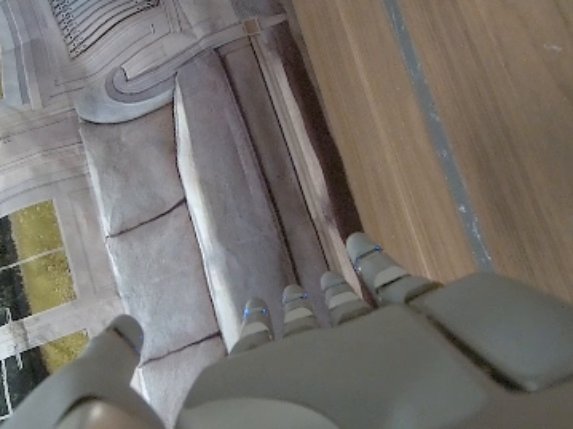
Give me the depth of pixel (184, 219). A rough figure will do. approx. 515 mm
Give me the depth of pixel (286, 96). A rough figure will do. approx. 554 mm
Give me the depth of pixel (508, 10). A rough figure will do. approx. 187 mm
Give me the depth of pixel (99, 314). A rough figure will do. approx. 491 mm
